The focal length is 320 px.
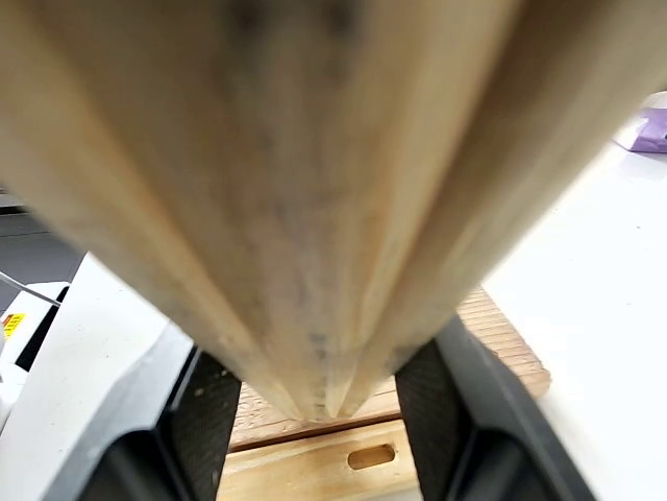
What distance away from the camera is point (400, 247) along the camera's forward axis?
5.1 cm

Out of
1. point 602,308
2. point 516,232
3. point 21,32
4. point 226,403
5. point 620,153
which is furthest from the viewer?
point 620,153

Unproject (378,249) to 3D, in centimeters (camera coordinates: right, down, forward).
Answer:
(0.9, -0.3, 5.0)

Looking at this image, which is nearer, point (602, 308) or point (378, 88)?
point (378, 88)

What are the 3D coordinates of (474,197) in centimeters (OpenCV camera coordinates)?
(2.1, -1.0, 4.5)

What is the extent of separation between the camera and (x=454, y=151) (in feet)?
0.138

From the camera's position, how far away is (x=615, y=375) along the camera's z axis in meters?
0.257

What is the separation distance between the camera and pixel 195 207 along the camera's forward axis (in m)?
0.044

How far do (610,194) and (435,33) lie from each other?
60.3 cm

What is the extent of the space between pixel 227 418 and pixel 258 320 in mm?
33

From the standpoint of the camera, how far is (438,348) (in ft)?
0.215

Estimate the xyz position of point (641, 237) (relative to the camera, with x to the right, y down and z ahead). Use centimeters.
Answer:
(39.7, -3.9, 39.3)

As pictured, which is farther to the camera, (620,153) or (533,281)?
(620,153)

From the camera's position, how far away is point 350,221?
0.046 metres

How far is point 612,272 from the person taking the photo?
1.135 feet

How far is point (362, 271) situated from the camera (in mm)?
52

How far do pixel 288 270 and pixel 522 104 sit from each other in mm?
38

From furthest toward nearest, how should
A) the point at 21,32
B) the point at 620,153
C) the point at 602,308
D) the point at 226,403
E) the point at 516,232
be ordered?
the point at 620,153 > the point at 602,308 > the point at 226,403 > the point at 516,232 > the point at 21,32

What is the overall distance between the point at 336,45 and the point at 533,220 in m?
0.041

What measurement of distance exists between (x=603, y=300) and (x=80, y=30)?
0.421 m

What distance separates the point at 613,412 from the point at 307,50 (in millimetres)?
324

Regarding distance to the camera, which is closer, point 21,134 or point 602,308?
point 21,134

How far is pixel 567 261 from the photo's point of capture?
0.357m
